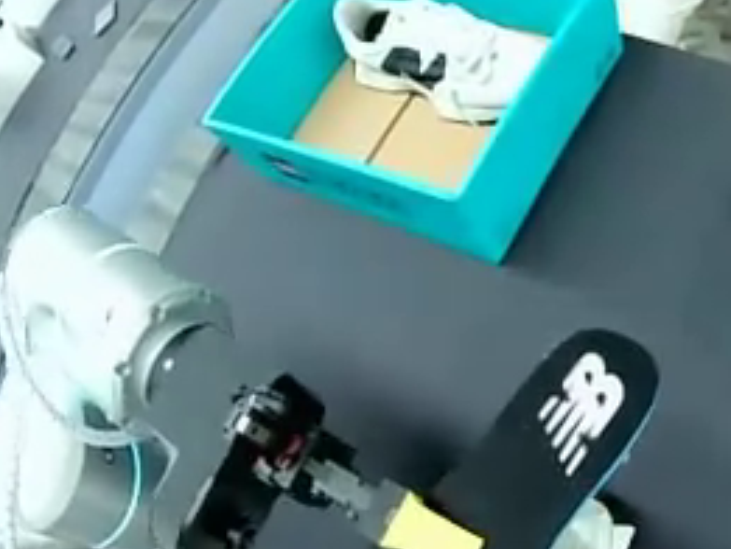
am i right that point (233,186) is further from camera than point (527,337)

Yes.

From point (527,337), how far is point (197,231)?

Approx. 504 mm.

In this picture, how far from the camera is point (197,231)?

Approx. 821 mm.

Taking point (639,373) as the reference, how far behind it is point (245,180) in depth?

Approx. 557 mm.

